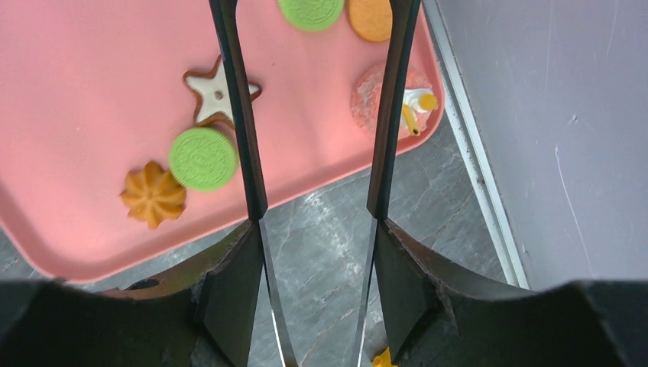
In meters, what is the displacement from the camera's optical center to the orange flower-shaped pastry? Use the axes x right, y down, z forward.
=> (-0.112, 0.007, 0.219)
